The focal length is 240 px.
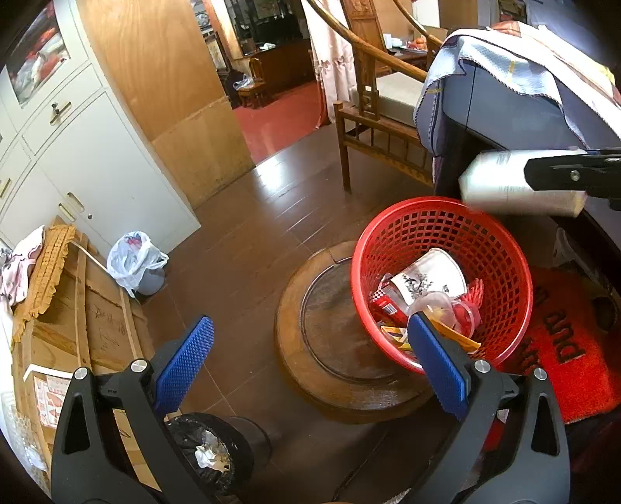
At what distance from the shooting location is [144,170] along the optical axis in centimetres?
79.6

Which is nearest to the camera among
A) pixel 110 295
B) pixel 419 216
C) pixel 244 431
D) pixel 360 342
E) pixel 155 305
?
pixel 419 216

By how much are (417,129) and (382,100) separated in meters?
0.530

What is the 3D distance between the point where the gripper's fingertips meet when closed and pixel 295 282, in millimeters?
311

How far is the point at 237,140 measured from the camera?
4.448ft

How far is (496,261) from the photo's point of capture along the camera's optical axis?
0.770 ft

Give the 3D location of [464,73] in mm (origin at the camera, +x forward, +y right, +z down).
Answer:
(143, 143, -164)

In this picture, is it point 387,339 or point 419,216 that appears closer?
point 387,339

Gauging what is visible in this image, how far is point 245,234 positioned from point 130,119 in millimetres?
772

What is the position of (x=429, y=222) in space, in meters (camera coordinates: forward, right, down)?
(0.280, 0.152, -0.033)

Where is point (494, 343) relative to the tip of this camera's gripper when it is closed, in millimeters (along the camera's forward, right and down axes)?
(51, 192, 65)

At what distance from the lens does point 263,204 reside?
3.917 feet

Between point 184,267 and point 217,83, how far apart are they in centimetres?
103.8

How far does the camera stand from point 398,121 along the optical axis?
654mm

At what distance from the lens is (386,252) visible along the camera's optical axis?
0.961 feet

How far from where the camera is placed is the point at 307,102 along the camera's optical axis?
2.202 metres

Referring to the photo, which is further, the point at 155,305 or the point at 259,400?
the point at 155,305

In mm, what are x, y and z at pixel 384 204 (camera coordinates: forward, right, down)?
(1031, 331, -197)

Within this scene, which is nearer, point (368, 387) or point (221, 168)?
point (368, 387)

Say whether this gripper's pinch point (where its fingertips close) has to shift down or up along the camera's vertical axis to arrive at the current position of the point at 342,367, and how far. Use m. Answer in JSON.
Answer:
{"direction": "down", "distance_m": 0.149}

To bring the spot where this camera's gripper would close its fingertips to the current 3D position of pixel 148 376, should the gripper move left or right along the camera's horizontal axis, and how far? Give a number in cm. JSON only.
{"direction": "left", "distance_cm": 5.3}

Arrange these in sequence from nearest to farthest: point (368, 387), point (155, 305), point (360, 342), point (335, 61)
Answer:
1. point (368, 387)
2. point (360, 342)
3. point (155, 305)
4. point (335, 61)

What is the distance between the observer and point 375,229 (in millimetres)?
248

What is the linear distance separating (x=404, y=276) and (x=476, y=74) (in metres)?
0.255

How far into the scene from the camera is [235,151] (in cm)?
139.0

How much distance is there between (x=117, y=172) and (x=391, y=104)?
3.461ft

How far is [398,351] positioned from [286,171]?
1298 millimetres
